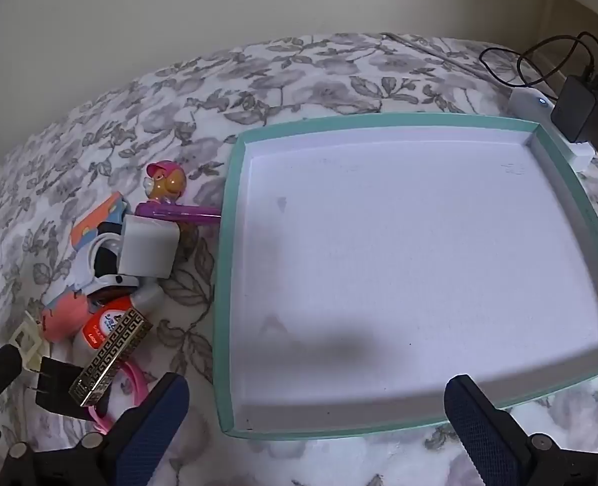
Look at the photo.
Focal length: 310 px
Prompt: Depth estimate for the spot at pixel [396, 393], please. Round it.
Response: Around 16 centimeters.

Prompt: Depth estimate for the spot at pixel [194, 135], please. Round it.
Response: Around 31 centimeters.

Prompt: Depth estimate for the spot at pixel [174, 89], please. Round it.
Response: Around 40 centimeters.

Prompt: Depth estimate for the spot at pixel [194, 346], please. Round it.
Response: Around 19 centimeters.

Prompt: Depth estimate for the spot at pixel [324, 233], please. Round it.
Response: Around 22 centimeters.

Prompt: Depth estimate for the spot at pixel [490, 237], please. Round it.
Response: Around 20 centimeters.

